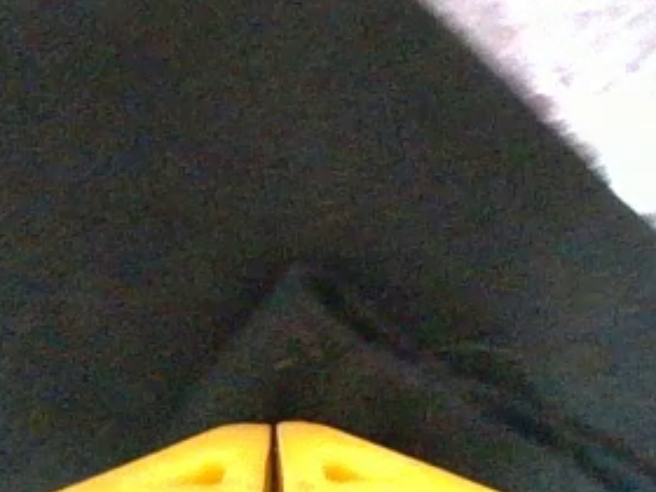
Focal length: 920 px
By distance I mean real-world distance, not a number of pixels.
**Question:** Let me check the distance from the point at column 556, row 212 to the point at column 493, row 237. Roughly is fine.
**Answer:** about 7 millimeters

**Question:** How far away does the point at column 326, row 146 sit from the point where this was shot? Roughly is fine.
**Answer:** about 93 millimeters

**Question:** How far into the scene is the point at column 197, row 57, counting from the camera? Roughly is fine.
**Answer:** about 89 millimeters

**Question:** What depth would a depth sensor at the camera report for the point at column 556, row 212? Roughly is fine.
**Answer:** about 98 millimeters

**Question:** How far is it from the point at column 134, row 429 over to the point at column 197, row 57? Roughly is fine.
**Answer:** about 42 millimeters

**Question:** Checking: how far is the point at column 134, row 429 from my camera right now? Roughly is fine.
**Answer:** about 103 millimeters

**Question:** Camera distance of the point at column 493, row 237? Roughly is fine.
**Answer:** about 99 millimeters

**Question:** what is distance of the point at column 415, row 71 to the camera
Roughly is fine.
**Answer:** about 91 millimeters

